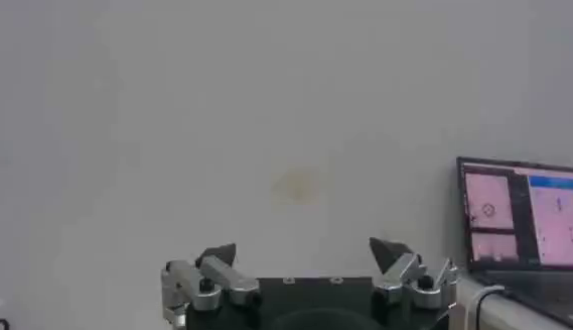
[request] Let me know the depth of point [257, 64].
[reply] 27 inches.
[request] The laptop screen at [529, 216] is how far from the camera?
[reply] 28 inches.
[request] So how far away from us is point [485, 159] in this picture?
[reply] 29 inches.
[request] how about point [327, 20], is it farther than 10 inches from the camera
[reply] Yes.
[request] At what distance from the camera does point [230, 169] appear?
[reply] 26 inches.
